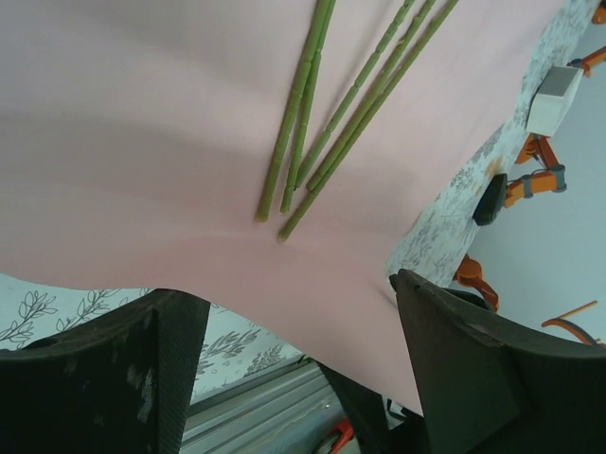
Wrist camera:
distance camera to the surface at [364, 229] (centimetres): 33.2
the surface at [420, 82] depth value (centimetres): 28.7
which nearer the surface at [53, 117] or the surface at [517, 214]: surface at [53, 117]
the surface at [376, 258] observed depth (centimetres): 38.7
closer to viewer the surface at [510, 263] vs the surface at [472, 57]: surface at [472, 57]
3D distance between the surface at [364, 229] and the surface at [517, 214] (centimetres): 56.9
